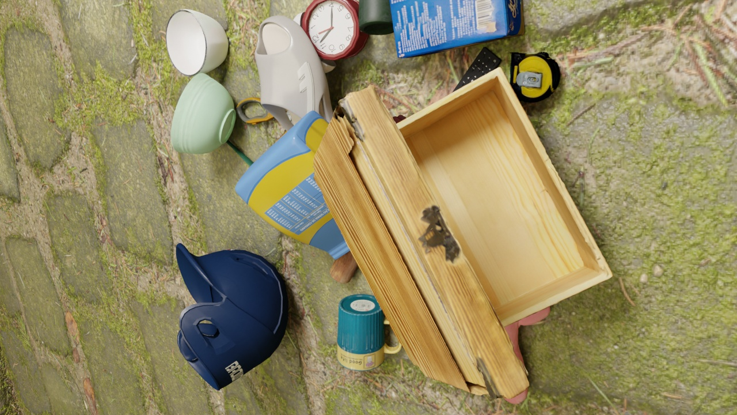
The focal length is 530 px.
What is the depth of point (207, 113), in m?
0.93
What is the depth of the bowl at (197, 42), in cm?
96.8
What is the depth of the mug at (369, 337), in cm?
90.8
